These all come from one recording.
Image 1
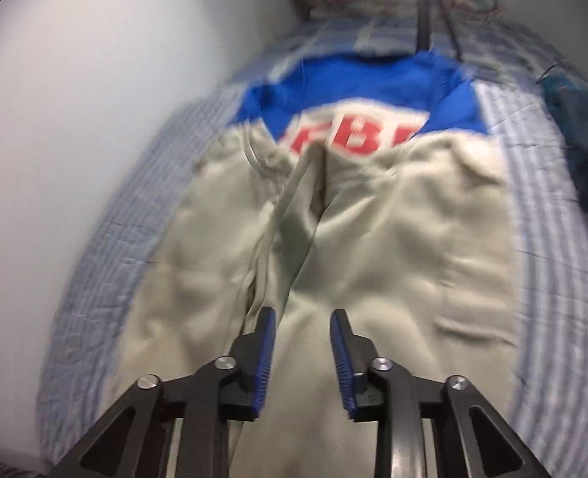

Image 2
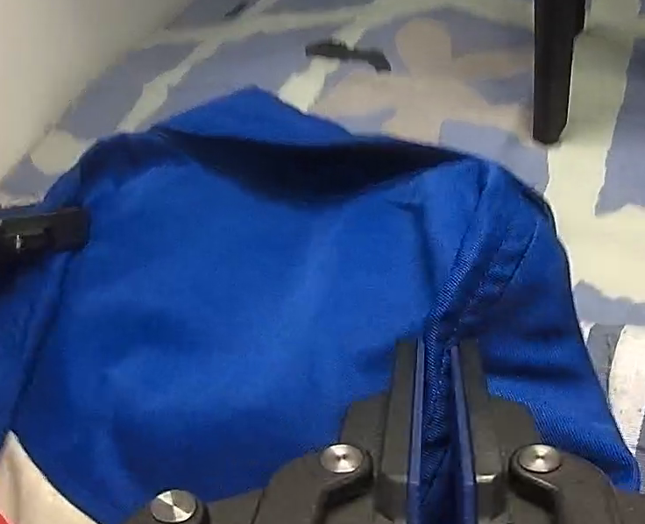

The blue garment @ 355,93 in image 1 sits 0.275 metres from the camera.
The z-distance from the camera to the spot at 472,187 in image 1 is 0.167 metres.
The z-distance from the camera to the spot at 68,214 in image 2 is 0.229 metres.
